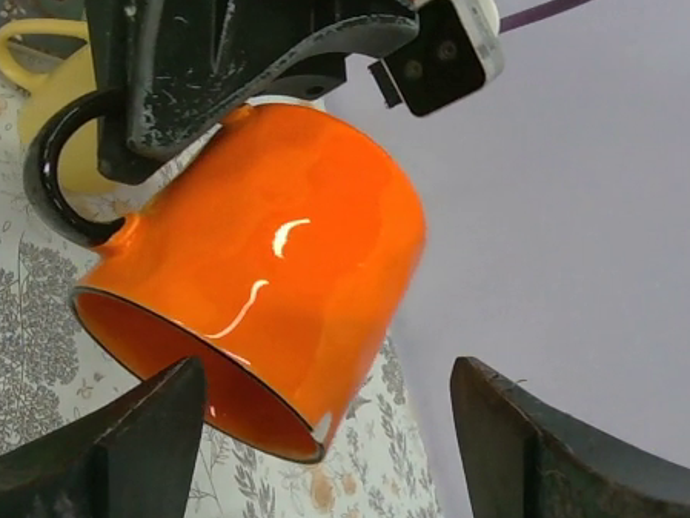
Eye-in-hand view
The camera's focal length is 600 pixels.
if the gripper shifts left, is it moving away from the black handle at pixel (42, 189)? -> no
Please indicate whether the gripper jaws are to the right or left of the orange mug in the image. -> right
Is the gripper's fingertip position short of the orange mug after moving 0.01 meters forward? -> yes
